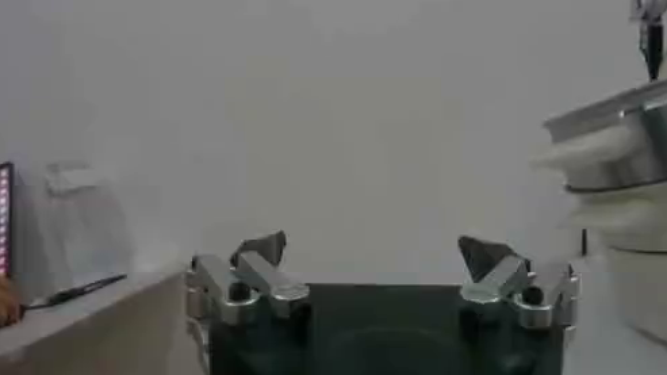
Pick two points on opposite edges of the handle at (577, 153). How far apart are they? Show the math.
True span ≈ 8.7 cm
Edge pixels: (537, 166), (638, 135)
Span in pixels = √((638 - 537)² + (166 - 135)²) = 106 px
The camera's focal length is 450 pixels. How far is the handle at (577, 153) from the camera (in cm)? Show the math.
Depth = focal length × true span / span in pixels = 450 × 8.7 / 106 = 36.9 cm
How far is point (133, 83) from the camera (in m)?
0.71
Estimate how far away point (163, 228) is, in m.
0.71
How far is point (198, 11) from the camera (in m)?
0.70
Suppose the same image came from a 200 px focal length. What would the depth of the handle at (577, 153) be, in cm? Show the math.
Depth = focal length × true span / span in pixels = 200 × 8.7 / 106 = 16.4 cm
